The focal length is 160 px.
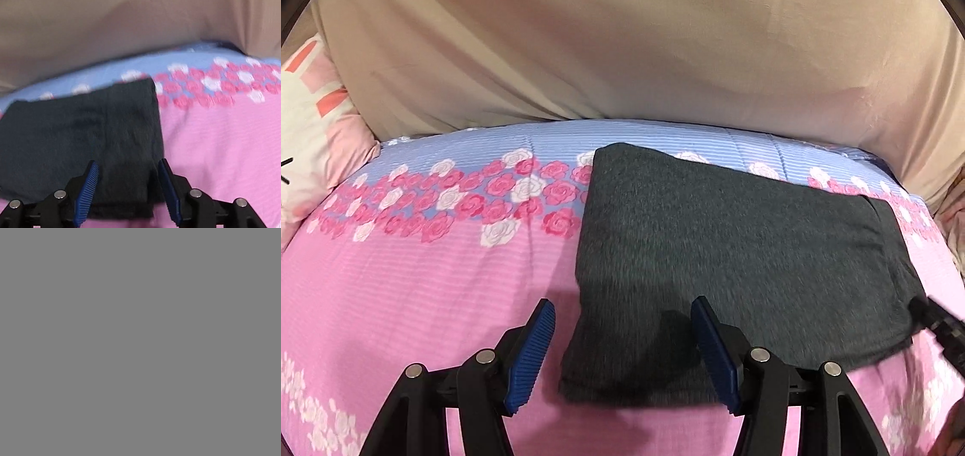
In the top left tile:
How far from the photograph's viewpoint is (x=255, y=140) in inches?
6.88

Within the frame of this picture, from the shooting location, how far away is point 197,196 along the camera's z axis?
71 millimetres

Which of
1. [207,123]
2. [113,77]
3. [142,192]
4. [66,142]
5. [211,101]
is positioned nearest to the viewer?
[142,192]

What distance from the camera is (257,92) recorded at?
0.793ft

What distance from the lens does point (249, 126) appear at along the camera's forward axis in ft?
0.635

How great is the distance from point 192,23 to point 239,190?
12.68 inches

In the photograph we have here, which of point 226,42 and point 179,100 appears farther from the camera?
point 226,42

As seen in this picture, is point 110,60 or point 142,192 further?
point 110,60

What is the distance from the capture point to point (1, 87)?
36.1 centimetres

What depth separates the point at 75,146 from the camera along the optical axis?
16.9cm

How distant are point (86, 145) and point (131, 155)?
0.187 feet

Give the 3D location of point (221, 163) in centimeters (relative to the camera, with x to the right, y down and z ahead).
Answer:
(9.5, 5.5, 16.3)

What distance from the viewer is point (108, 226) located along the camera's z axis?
0.127 m

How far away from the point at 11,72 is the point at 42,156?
1.064 feet

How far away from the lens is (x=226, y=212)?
2.55 inches

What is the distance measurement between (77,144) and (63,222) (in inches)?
4.79

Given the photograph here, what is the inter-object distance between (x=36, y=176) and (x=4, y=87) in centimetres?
42.0

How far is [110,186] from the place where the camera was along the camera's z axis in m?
0.125

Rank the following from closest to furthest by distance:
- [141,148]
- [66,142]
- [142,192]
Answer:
[142,192]
[141,148]
[66,142]

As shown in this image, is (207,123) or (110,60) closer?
(207,123)

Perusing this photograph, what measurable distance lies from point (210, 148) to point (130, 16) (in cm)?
25.3

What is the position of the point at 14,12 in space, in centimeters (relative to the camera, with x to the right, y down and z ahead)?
(-23.0, -19.8, 18.4)

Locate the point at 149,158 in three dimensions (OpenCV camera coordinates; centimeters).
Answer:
(0.8, 3.9, 13.7)
